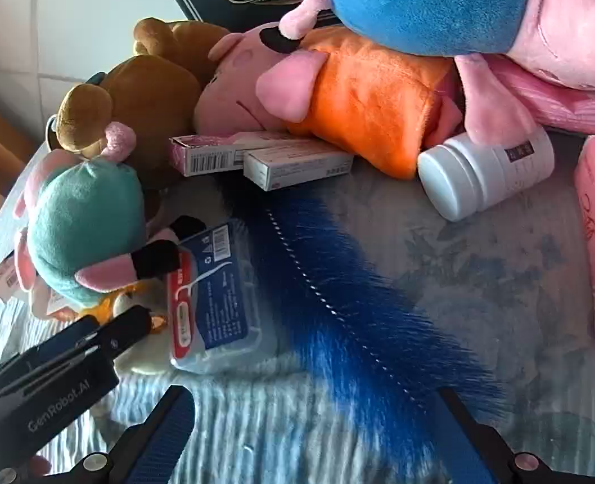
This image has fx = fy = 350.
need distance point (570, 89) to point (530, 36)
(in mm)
41 millimetres
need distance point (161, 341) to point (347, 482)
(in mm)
129 millimetres
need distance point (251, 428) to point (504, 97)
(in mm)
225 millimetres
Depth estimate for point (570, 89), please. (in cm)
13.1 centimetres
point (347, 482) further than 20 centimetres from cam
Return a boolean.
false
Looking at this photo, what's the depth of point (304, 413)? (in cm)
16.5 centimetres
